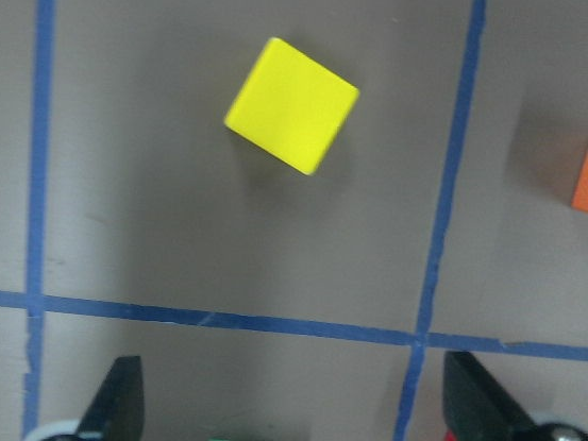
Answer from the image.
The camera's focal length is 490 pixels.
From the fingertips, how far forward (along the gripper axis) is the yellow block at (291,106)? 4.8 in ahead.
